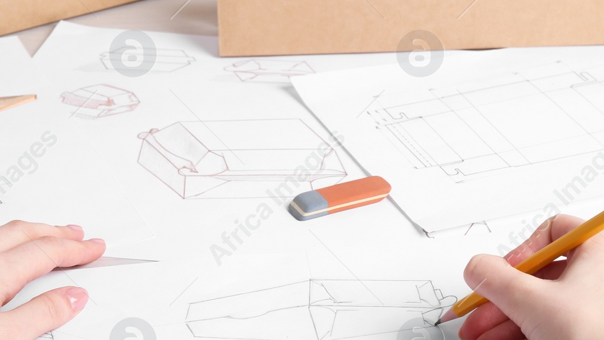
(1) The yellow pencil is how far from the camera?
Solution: 0.703 m.
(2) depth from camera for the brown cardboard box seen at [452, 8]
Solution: 1.013 m.
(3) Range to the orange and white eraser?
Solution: 0.838 m.
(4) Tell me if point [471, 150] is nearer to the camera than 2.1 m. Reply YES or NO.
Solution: YES.
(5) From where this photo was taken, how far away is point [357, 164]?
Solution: 0.889 m.
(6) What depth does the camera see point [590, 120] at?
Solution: 0.932 m.
